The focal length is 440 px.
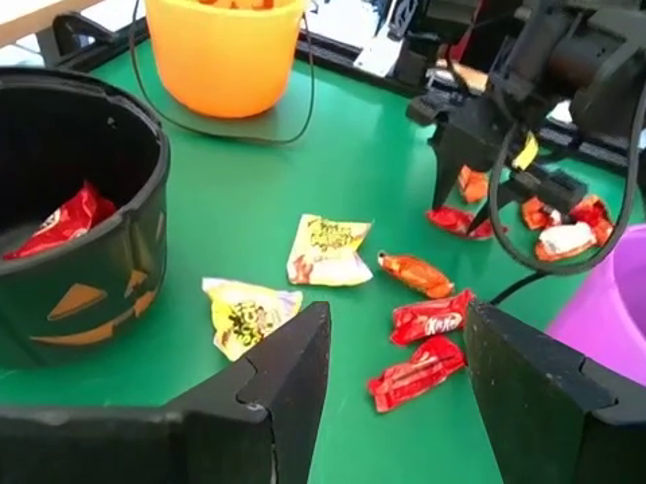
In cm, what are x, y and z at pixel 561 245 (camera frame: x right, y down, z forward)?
(25.5, 0.4, 45.2)

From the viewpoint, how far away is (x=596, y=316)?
264mm

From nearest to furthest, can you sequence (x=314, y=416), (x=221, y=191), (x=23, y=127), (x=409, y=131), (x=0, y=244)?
(x=314, y=416), (x=23, y=127), (x=0, y=244), (x=221, y=191), (x=409, y=131)

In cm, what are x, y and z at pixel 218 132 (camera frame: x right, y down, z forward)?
(-11.7, -12.3, 49.7)

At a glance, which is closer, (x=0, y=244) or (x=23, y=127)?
(x=23, y=127)

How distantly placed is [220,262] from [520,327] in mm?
323

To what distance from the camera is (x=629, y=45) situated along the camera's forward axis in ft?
0.92

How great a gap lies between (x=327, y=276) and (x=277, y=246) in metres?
0.06

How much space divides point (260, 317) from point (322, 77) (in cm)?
41.4

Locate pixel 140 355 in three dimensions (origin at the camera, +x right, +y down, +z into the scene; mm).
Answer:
(-130, 81, 316)

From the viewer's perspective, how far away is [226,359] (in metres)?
0.33

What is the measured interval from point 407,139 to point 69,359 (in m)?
0.44

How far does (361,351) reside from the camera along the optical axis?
0.35 m

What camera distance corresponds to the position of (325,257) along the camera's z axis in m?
0.39

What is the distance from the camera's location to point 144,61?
1.852 feet

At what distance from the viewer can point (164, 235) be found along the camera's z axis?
0.30 m

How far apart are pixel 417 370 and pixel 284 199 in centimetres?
21.6

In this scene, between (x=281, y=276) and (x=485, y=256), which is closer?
(x=281, y=276)

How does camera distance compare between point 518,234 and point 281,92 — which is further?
point 281,92

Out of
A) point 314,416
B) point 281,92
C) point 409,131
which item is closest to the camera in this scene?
point 314,416

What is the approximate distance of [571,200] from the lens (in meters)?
0.35

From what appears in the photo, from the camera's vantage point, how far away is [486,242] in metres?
0.46

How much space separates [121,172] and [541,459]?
336 millimetres
